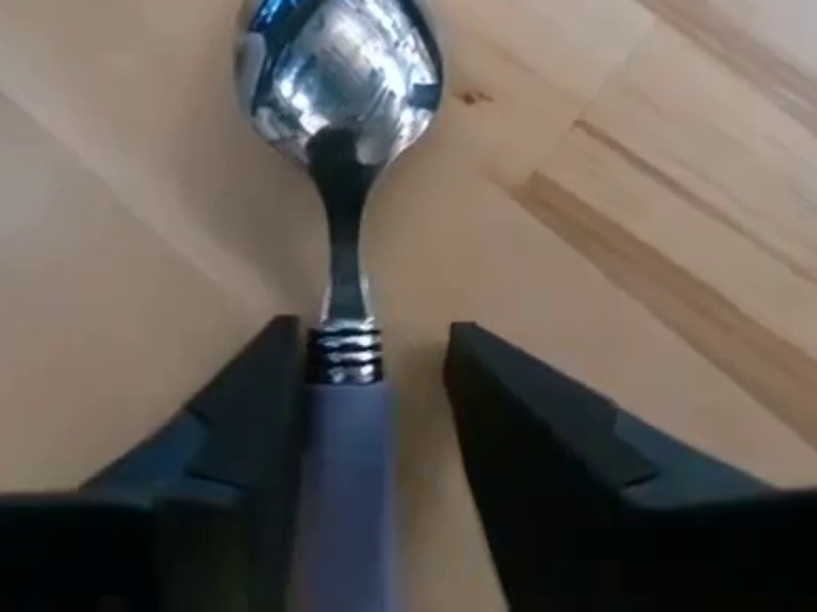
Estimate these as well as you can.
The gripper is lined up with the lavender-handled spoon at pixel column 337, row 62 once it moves 0.9 centimetres left and 4.5 centimetres up.
